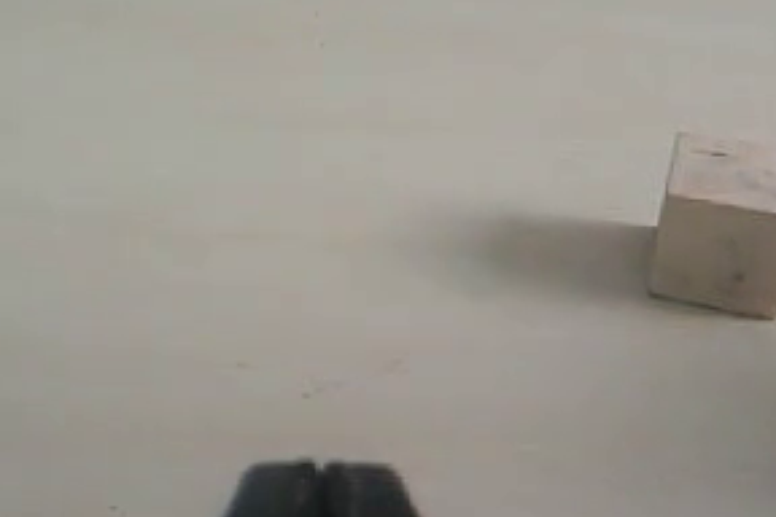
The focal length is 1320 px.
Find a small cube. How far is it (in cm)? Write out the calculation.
Pixel: (728, 240)
Edge pixels: (714, 309), (747, 142)
Apparent span = √((747 - 714)² + (309 - 142)²) = 170 px
True span ≈ 5.3 cm
Depth = focal length × true span / apparent span = 1320 × 5.3 / 170 = 41.2 cm
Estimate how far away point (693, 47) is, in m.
0.552
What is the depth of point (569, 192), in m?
0.463
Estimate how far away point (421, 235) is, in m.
0.441
